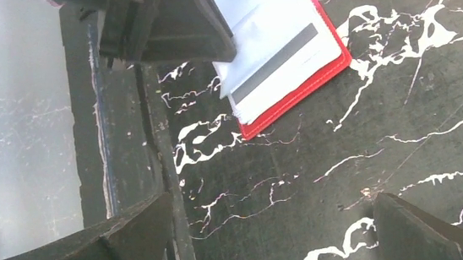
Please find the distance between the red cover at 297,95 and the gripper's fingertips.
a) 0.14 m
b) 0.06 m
a
